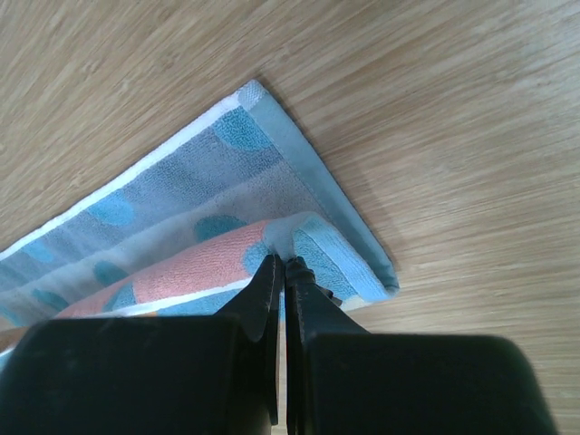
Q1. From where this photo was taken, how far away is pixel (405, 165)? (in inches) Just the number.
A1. 6.1

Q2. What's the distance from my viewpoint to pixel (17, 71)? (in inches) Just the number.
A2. 7.6

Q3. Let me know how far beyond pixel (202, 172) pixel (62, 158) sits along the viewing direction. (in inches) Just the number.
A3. 1.4

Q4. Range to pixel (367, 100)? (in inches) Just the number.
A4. 5.6

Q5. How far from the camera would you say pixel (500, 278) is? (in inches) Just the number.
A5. 6.8

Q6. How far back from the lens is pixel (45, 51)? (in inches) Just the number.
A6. 7.0

